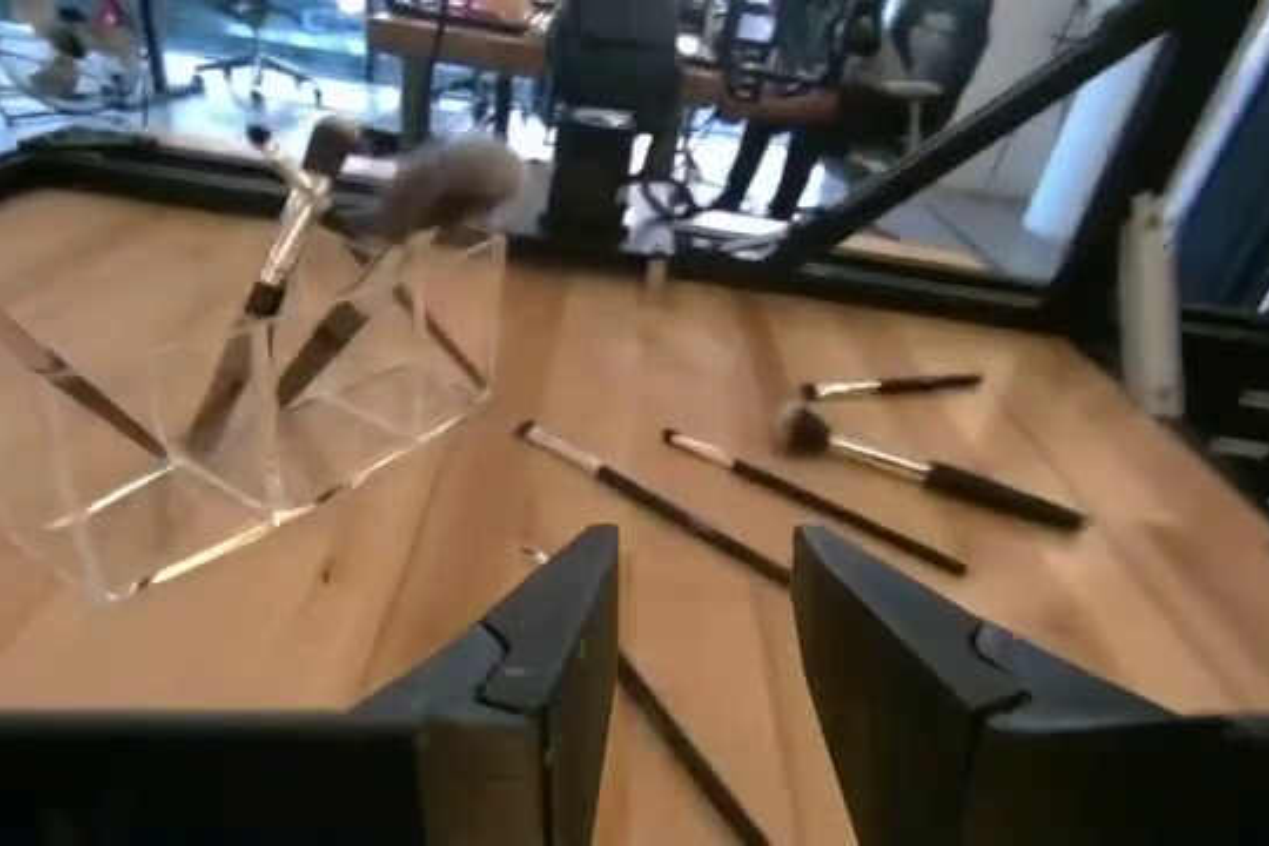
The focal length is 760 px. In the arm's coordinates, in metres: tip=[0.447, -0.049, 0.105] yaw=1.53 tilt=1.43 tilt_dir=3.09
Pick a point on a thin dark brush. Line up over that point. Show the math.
Thin dark brush: pixel (652, 501)
Where the gripper would land: below the image
Gap right in the image: about 0.004 m
Gap up in the image: about 0.171 m
Image right, in the arm's axes = (cos(yaw), sin(yaw)) = (cos(1.53), sin(1.53)) = (0.041, 0.999)
Image up, in the arm's axes = (-sin(yaw), cos(yaw)) = (-0.999, 0.041)
Move = gap right * image right + gap up * image up = 0.004 * (0.041, 0.999) + 0.171 * (-0.999, 0.041) = (-0.171, 0.011) m
Target = tip + move = (0.447, -0.049) + (-0.171, 0.011) = (0.276, -0.038) m
Distance to move = sqrt((-0.171)^2 + 0.011^2) = 0.171 m
Already lined up (within 0.02 m)? 0.171 >= 0.02, so no
